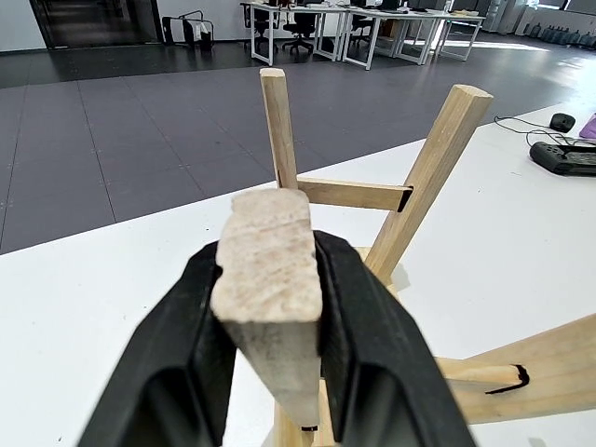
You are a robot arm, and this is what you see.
[request] 0.06 m of clearance, enough for the pale end grain? (Y/N)
[reply] Y.
[request] Estimate the camera's range to the pale end grain.
[reply] Approximately 0.065 m.
